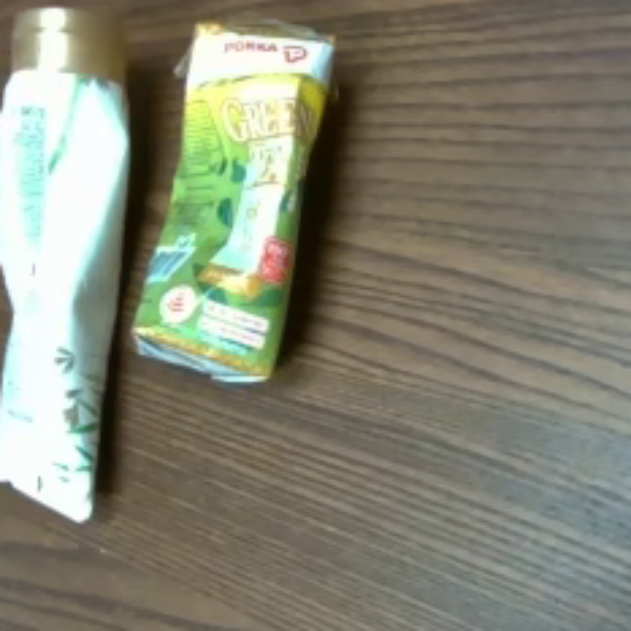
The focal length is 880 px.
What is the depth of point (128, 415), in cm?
39.4
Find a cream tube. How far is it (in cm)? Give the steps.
Position in the image: (58, 193)
Edges: (35, 496), (71, 12)
Apparent size = sqrt((71 - 35)**2 + (496 - 12)**2) = 485 px
Real size ~ 20.6 cm
Distance from the camera = focal length * real size / apparent size = 880 * 20.6 / 485 = 37.4 cm
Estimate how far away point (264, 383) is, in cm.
36.3
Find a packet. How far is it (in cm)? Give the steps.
Position in the image: (207, 323)
Edges: (199, 370), (270, 23)
Apparent size = sqrt((270 - 199)**2 + (370 - 23)**2) = 354 px
Real size ~ 13.3 cm
Distance from the camera = focal length * real size / apparent size = 880 * 13.3 / 354 = 33.1 cm
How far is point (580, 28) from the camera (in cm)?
31.7
